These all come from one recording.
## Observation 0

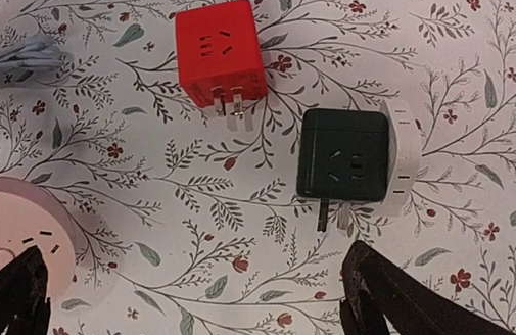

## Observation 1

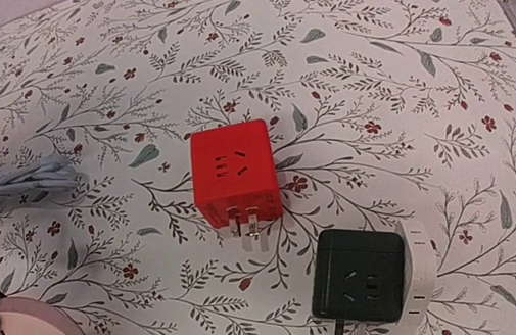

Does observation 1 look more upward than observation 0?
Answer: Yes
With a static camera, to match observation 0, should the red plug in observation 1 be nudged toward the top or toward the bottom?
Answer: Toward the top
